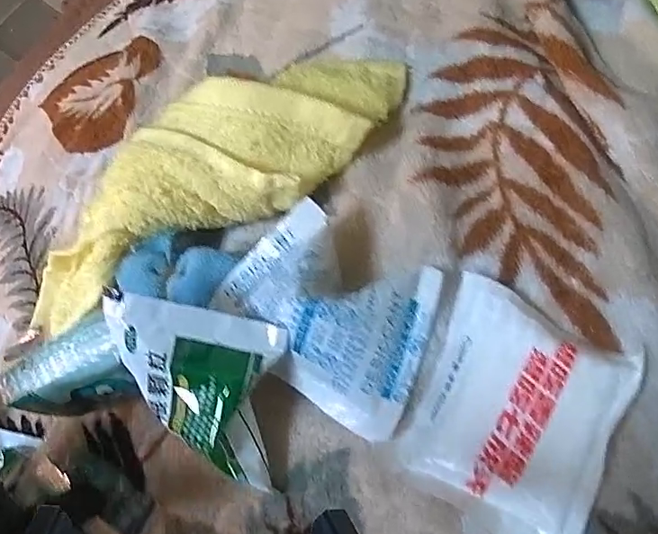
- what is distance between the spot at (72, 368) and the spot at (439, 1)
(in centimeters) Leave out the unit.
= 25.9
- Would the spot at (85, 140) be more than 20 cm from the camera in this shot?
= yes
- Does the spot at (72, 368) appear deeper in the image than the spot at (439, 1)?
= no
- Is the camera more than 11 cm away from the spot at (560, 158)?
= yes
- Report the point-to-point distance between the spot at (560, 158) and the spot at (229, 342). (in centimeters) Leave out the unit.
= 14.6
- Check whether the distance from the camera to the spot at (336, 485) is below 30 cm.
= yes
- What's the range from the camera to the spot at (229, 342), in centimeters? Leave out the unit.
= 19.3
